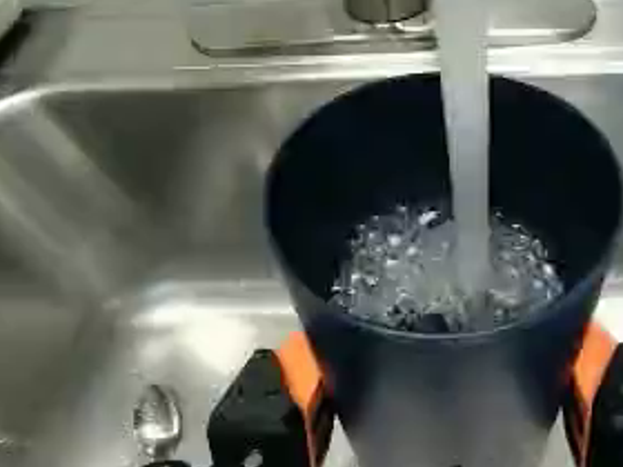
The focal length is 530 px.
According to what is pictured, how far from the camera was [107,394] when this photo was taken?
1.492 ft

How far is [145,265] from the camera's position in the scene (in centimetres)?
47.4

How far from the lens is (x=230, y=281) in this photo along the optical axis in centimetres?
47.6

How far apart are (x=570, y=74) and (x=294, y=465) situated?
0.262 meters

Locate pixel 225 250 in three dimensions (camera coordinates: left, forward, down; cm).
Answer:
(6.6, 46.2, 1.3)

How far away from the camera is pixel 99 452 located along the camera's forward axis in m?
0.433

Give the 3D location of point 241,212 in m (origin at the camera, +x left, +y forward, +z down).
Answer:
(0.050, 0.428, -0.016)

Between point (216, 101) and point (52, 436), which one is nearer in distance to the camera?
point (216, 101)

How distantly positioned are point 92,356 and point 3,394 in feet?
0.234

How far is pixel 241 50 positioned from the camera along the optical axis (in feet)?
1.154

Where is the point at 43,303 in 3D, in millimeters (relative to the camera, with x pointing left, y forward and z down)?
(180, 425, 48)

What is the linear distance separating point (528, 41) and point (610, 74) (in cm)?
5.4

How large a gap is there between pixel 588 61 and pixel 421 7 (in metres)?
0.105

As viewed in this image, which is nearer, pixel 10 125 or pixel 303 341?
pixel 303 341

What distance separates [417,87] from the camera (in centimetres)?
12.7

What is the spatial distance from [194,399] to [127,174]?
17.7cm

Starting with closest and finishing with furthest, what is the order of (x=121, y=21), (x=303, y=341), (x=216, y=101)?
(x=303, y=341) < (x=216, y=101) < (x=121, y=21)

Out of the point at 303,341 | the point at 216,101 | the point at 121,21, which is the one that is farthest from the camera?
the point at 121,21

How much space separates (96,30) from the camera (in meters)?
0.406

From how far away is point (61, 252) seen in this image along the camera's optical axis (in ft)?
1.418

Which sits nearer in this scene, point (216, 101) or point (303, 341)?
point (303, 341)

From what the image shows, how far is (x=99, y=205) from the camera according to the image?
0.432 m

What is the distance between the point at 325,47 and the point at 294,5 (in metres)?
0.052
